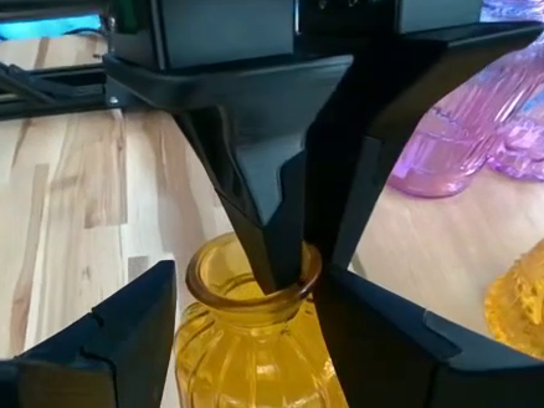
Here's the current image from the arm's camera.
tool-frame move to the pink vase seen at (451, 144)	11 cm to the right, 1 cm up and 11 cm forward
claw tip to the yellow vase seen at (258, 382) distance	3 cm
